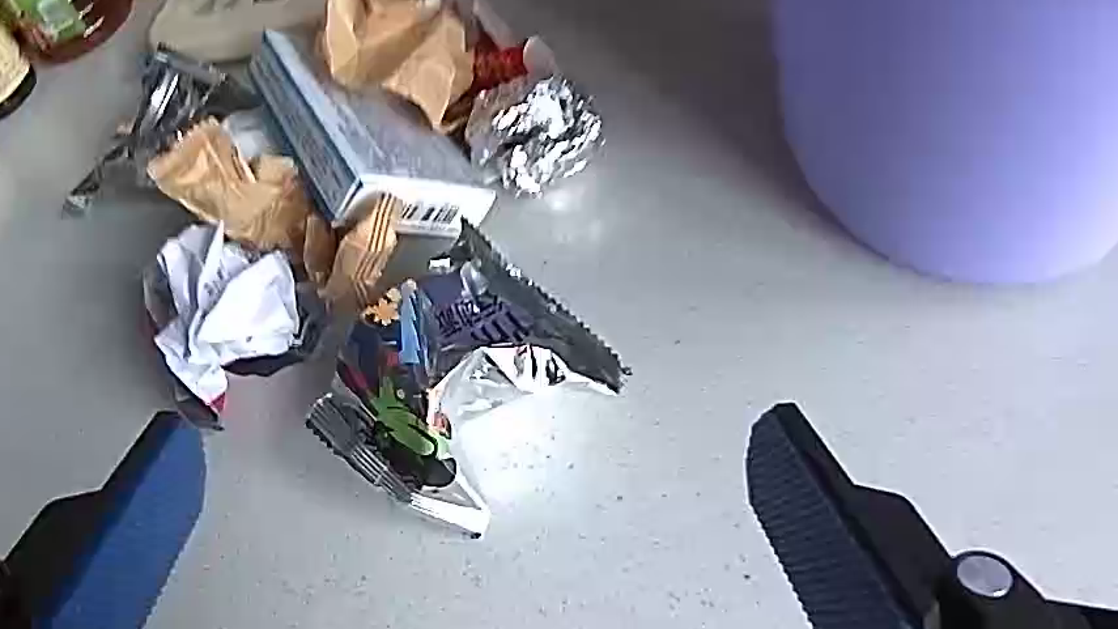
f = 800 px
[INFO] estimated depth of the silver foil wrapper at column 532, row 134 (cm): 29.5
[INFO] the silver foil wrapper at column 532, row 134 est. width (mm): 49
